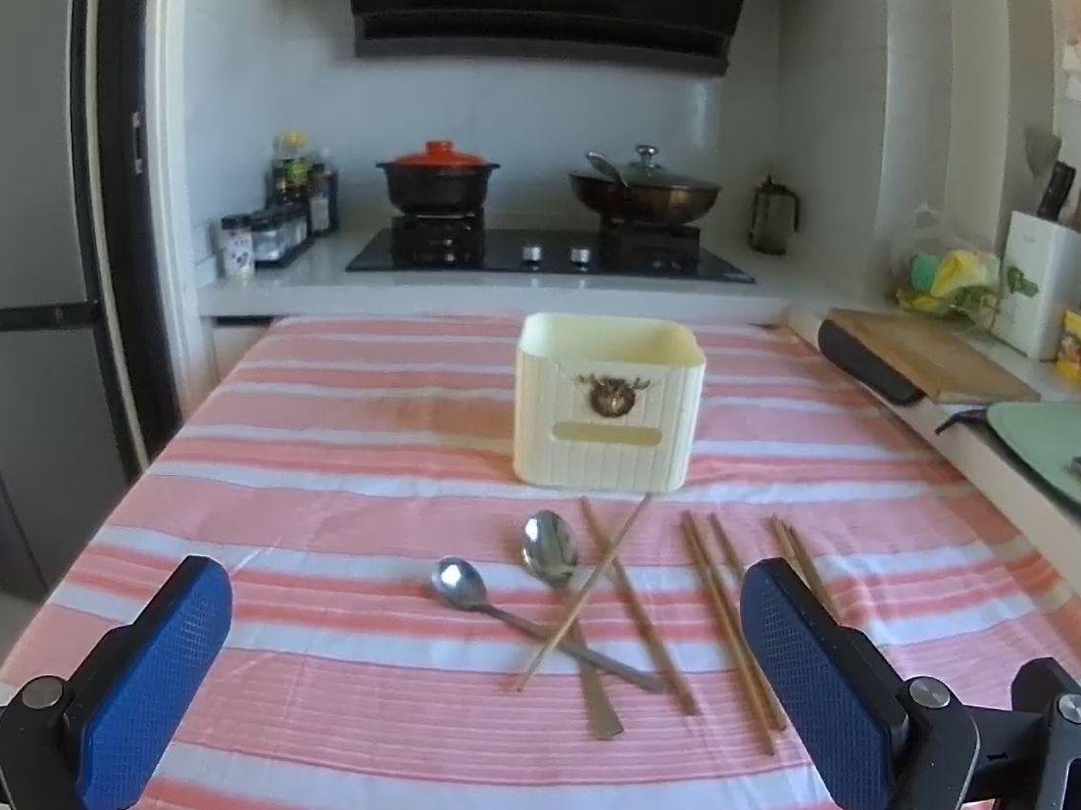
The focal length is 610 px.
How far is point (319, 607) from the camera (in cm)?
39.2
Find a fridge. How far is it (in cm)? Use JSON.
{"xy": [1, 362], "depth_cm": 93.7}
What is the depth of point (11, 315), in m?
0.897
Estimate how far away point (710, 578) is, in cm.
41.8
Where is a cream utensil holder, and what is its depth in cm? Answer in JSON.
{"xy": [606, 389], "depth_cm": 49.2}
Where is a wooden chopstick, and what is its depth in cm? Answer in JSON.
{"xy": [633, 517], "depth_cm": 48.8}
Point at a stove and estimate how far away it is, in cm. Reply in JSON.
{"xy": [420, 243], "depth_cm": 115.8}
